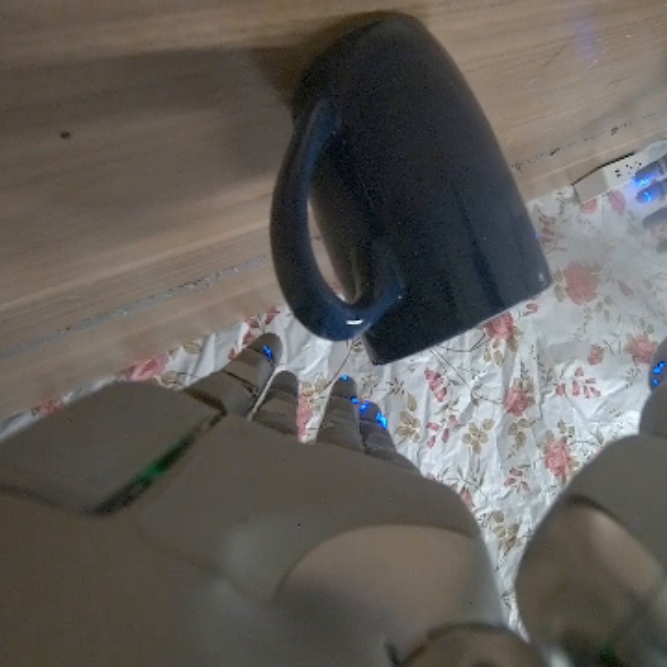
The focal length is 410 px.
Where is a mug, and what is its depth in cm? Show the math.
Location: (401, 176)
Opposite edges: (318, 55), (444, 340)
Apparent size = √((444 - 318)² + (340 - 55)²) = 312 px
Actual size ≈ 10.1 cm
Depth = focal length × actual size / apparent size = 410 × 10.1 / 312 = 13.3 cm
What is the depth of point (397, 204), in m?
0.133
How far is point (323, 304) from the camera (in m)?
0.118
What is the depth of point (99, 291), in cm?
25.2
